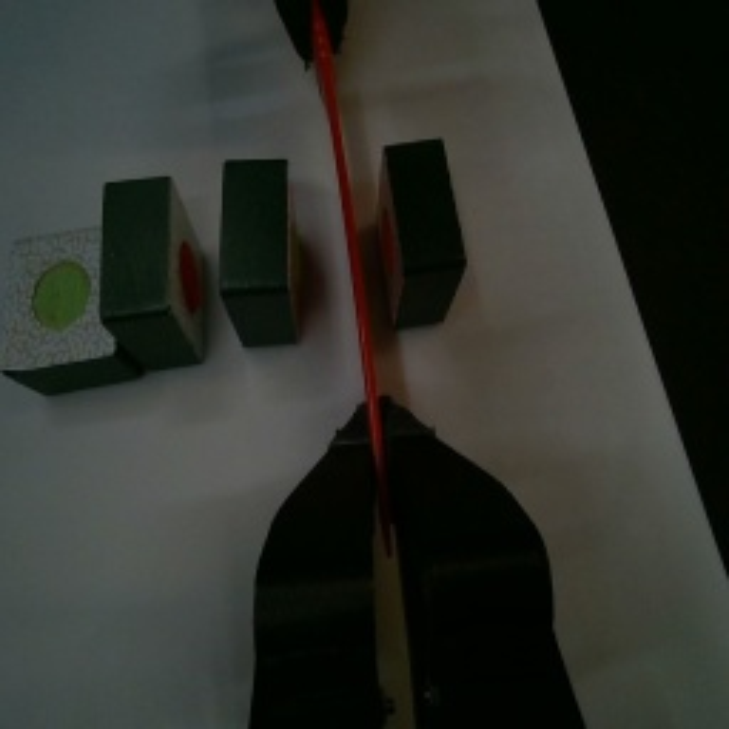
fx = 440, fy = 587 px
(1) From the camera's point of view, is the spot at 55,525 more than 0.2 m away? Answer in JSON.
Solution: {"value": false}
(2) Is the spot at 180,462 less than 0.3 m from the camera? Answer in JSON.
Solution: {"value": true}
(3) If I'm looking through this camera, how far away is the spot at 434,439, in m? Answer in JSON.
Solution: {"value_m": 0.109}
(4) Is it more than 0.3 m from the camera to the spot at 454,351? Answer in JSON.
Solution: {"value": false}
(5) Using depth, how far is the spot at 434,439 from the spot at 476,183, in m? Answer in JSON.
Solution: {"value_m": 0.091}
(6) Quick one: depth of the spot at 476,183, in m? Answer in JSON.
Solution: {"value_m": 0.166}
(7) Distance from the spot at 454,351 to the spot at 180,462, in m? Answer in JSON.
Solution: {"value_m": 0.095}
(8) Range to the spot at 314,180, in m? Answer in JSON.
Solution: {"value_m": 0.163}
